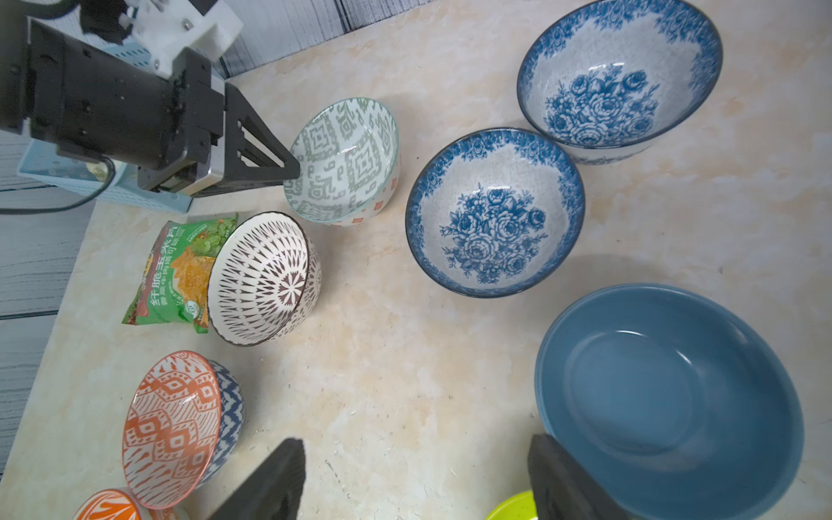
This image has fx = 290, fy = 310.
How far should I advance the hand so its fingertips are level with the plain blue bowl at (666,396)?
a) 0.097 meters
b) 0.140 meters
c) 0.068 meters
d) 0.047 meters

c

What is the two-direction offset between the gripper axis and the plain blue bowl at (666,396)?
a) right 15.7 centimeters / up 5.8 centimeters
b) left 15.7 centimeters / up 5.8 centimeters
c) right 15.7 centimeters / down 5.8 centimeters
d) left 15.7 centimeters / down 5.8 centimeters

c

